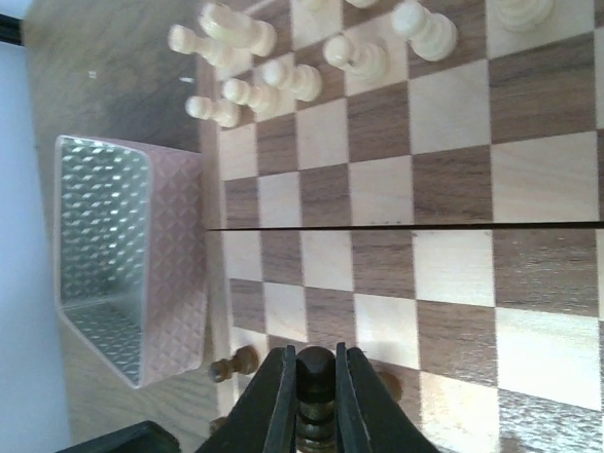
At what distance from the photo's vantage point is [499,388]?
0.143 m

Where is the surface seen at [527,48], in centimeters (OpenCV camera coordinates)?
(7.4, -5.9, 13.0)

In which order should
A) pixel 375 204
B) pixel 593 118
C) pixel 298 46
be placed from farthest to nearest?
pixel 298 46 > pixel 375 204 > pixel 593 118

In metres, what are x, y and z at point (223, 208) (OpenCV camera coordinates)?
(-0.047, -0.011, 0.245)

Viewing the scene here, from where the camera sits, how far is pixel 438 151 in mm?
152

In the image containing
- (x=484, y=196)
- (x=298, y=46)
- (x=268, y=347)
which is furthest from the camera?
(x=268, y=347)

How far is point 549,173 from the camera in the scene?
0.127 metres

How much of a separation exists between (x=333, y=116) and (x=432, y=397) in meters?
0.128

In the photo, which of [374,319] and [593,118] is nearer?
[593,118]

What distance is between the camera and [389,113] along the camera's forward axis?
0.165 metres

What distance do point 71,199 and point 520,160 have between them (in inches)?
14.93

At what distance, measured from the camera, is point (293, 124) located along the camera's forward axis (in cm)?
20.2

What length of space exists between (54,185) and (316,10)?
0.478m

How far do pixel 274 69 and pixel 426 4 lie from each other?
0.066 meters

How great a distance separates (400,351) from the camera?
169mm

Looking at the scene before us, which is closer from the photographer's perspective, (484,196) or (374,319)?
(484,196)

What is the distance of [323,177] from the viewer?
191 mm

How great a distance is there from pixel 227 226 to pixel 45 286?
0.505m

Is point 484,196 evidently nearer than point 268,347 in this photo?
Yes

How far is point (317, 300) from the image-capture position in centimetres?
19.8

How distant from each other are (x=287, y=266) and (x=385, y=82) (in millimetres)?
102

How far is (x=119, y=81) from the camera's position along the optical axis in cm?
38.3

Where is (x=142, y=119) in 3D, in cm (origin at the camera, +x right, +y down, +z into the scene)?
(-14.1, -9.5, 35.7)
